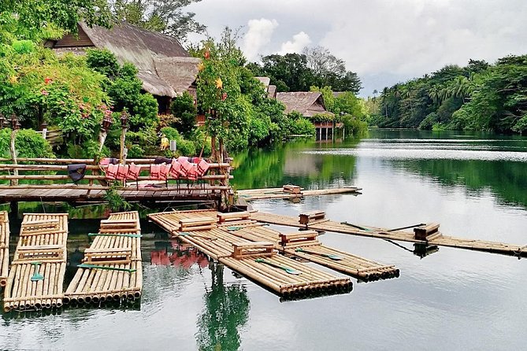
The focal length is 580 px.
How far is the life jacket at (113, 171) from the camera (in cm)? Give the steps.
Edges: (113, 164), (110, 179)
True size: about 35.4 cm
Size in the image = sqrt((113 - 110)^2 + (179 - 164)^2) = 15 px
Distance from the camera = focal length * true size / size in the image = 580 * 35.4 / 15 = 1368.8 cm
